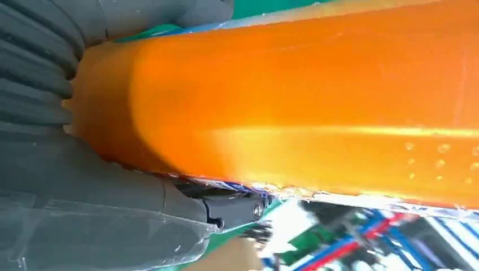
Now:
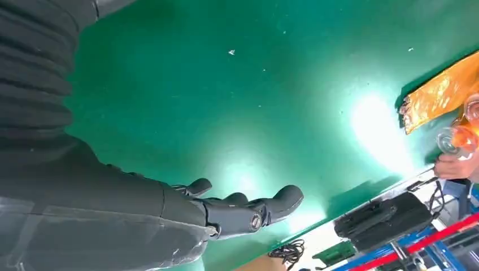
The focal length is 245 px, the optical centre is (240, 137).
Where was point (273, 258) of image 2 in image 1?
[243, 238]
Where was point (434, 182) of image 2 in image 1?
hidden
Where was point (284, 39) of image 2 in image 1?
out of view
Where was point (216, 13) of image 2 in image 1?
out of view
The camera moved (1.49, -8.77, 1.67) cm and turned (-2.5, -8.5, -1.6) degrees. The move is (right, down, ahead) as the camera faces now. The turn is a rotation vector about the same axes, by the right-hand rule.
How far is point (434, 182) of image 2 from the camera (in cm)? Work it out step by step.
Same point in image 1: hidden, so can't triangulate
Depth: about 84.1 cm
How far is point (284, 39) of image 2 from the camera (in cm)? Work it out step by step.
Same point in image 1: out of view, so can't triangulate
Depth: about 20.1 cm
